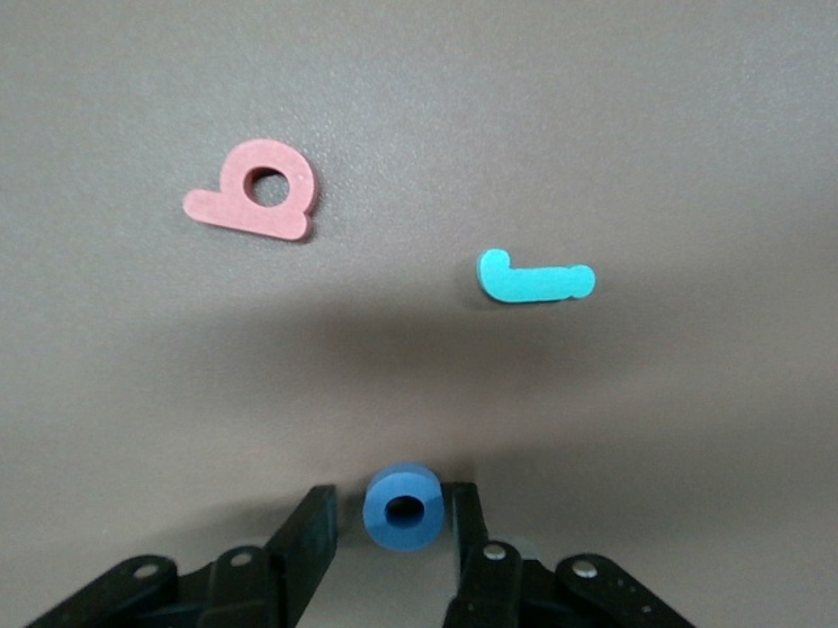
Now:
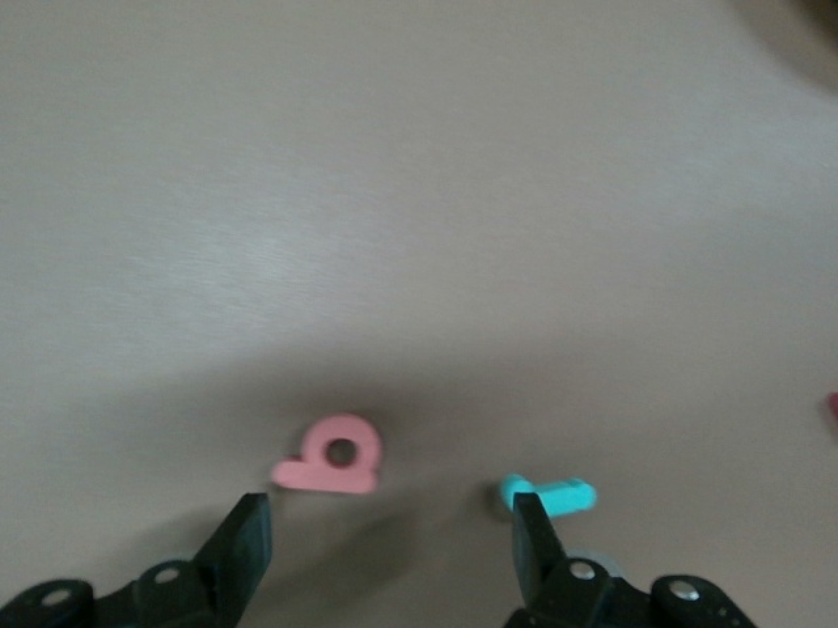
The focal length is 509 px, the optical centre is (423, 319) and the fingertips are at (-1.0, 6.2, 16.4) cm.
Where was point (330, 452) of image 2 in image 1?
[256, 185]
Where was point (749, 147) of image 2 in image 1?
out of view
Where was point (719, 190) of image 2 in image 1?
out of view
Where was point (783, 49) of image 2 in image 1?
out of view
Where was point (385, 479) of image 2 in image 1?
[324, 226]
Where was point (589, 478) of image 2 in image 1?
[595, 268]
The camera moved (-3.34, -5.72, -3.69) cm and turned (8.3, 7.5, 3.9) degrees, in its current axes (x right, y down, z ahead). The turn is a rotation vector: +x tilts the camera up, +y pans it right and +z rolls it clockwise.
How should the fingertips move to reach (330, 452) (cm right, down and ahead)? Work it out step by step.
Same point in image 1: (256, 185)
Lens distortion: small
With the camera's turn undone = (256, 185) rotated by (-8.3, -7.5, -3.9) degrees = (177, 271)
Parallax in y = 271 - 452 = -181 px
Pixels from centre = 271 - 319 = -48 px
Depth = (focal length · move down - pixels from centre · move ahead) / parallax = (509 · (-5.72) - (-48) · (-3.69)) / (-181) = (-2911.48 - 177.12) / (-181) = -3088.6 / (-181) = 17.1 cm
Right of the camera = (x - centre x) · depth / focal length = (330 - 423) · 17.1 / 509 = -3.1 cm
Down from the camera = (y - centre y) · depth / focal length = (452 - 319) · 17.1 / 509 = 4.5 cm
Offset = (right, down, depth) - fingertips = (-3.1, 4.5, 17.1) - (-1.0, 6.2, 16.4) = (-2.1, -1.7, 0.7) cm
Would the fingertips close on that exact spot? maybe
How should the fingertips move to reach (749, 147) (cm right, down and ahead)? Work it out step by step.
Same point in image 1: out of view, so can't triangulate
Estimated depth ≈ 21.1 cm
Right of the camera ≈ 13.7 cm
Down from the camera ≈ -7.3 cm
Offset = (right, down, depth) - fingertips = (13.7, -7.3, 21.1) - (-1.0, 6.2, 16.4) = (14.7, -13.5, 4.7) cm
Would the fingertips close on that exact spot? no
